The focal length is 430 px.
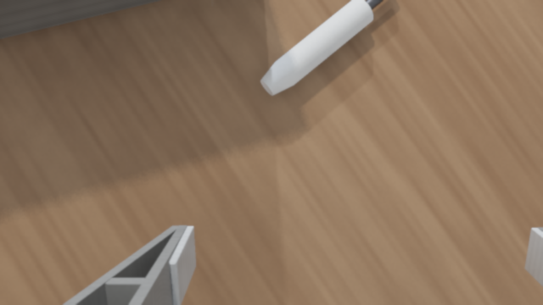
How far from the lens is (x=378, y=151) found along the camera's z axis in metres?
0.13

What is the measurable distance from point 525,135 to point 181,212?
0.360 ft

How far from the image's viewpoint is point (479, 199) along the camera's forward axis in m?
0.13

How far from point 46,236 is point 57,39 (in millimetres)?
59

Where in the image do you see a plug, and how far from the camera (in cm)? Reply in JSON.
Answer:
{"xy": [319, 45], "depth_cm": 12.6}

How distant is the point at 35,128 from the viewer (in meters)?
0.13

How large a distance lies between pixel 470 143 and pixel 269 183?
64mm

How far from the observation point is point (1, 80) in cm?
12.8

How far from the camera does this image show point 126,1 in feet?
0.41

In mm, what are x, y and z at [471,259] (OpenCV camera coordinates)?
(60, 32, 130)

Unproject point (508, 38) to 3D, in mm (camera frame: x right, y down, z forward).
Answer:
(77, -37, 140)

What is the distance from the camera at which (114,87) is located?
0.425 ft

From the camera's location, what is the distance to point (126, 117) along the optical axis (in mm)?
129

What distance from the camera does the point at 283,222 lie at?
0.420 ft
